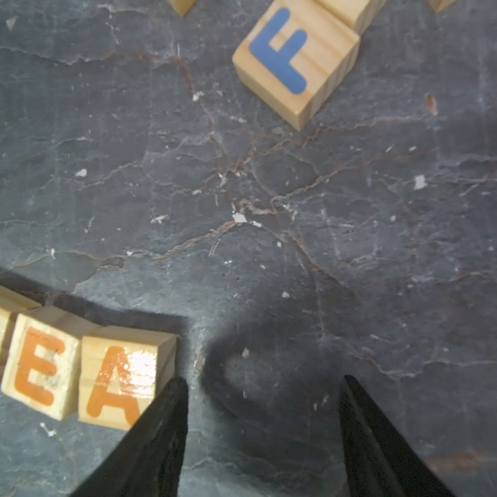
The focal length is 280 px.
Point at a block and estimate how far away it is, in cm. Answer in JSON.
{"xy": [293, 57], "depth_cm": 8.9}
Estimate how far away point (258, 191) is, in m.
0.10
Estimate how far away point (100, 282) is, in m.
0.12
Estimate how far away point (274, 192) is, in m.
0.10
